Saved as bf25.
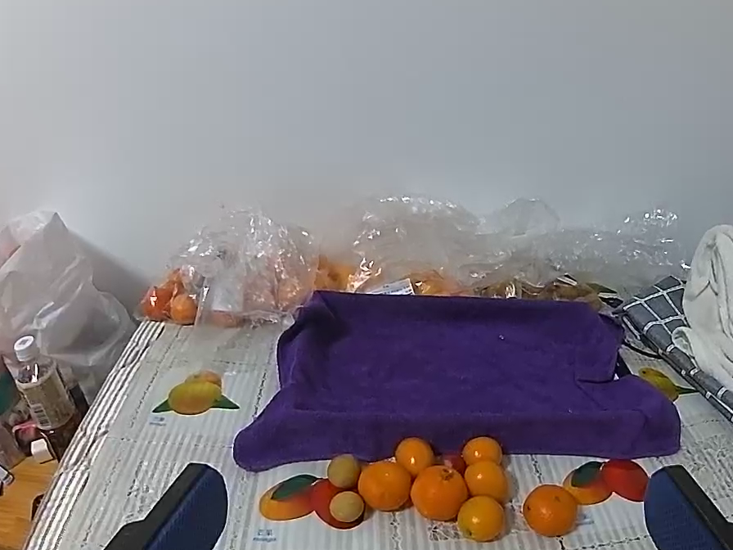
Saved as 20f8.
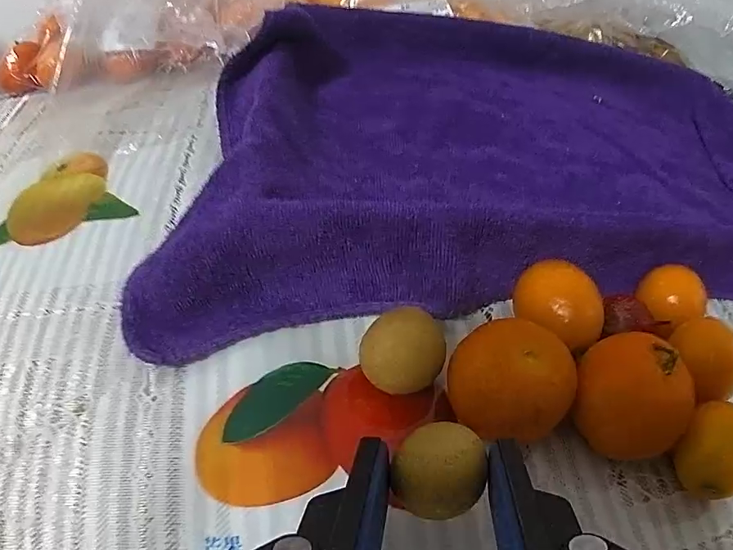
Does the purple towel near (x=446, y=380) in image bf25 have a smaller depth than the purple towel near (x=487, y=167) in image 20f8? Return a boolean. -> false
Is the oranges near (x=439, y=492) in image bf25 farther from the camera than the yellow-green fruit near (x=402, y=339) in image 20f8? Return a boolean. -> true
